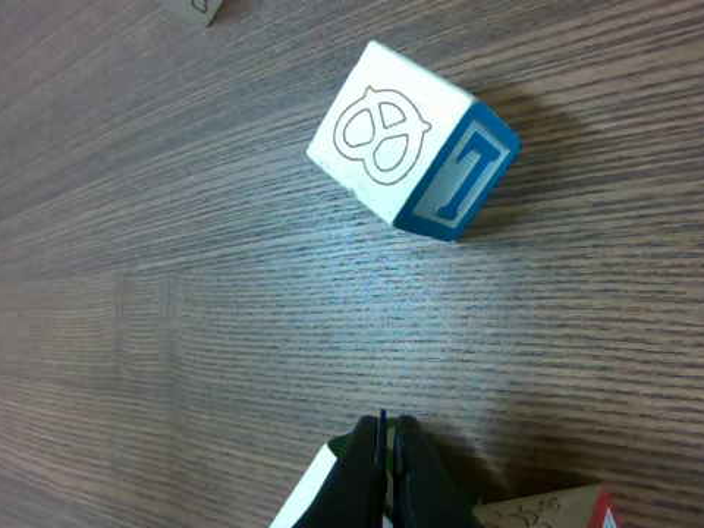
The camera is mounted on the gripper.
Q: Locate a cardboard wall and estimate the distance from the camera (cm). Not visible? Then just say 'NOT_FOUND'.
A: NOT_FOUND
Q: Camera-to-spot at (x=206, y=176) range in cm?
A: ~18.0cm
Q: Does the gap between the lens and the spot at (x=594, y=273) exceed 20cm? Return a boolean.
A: false
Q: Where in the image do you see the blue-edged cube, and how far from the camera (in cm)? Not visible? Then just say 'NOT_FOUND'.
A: (x=415, y=140), 9.2cm
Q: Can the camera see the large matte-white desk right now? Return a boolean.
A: false
